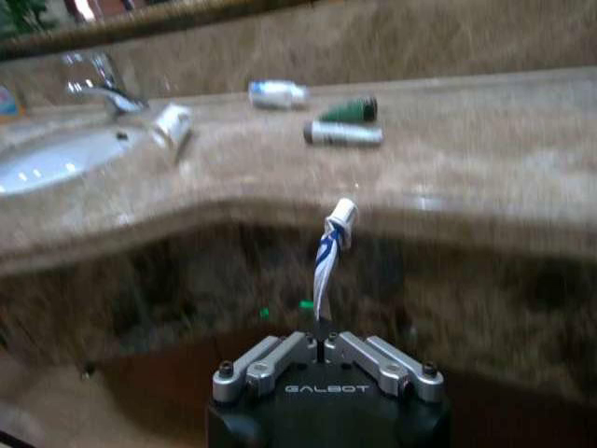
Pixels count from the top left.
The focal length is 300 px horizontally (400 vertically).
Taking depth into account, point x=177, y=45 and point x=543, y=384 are 34 in apart.
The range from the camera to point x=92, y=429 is 44 in.
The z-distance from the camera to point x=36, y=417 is 47 in.
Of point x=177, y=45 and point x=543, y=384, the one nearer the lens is point x=543, y=384.
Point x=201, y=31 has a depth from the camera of 28 in.
